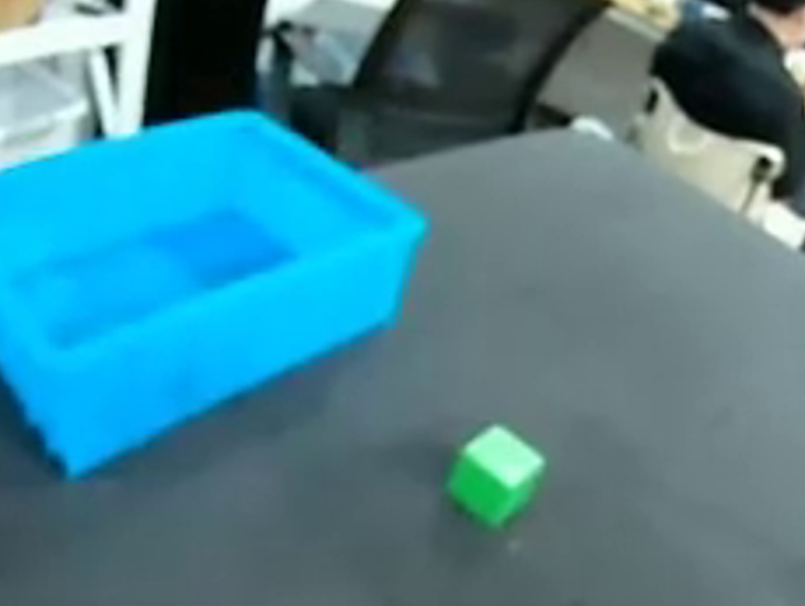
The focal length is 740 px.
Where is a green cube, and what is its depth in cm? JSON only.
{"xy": [495, 474], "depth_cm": 33.6}
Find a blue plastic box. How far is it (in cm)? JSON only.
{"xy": [138, 278], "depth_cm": 40.0}
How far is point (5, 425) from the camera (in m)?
0.299
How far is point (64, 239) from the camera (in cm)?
38.3
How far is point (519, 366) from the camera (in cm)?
45.3
